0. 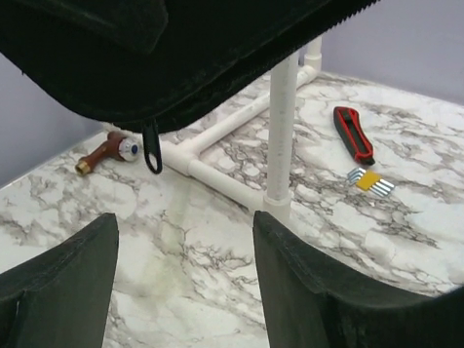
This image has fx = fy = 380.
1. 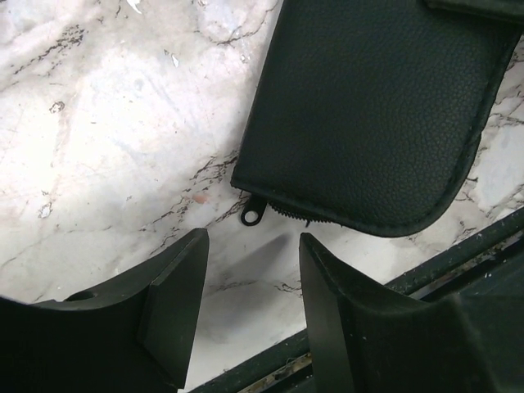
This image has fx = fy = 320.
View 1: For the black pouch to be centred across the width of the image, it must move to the left.
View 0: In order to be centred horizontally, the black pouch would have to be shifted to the right.
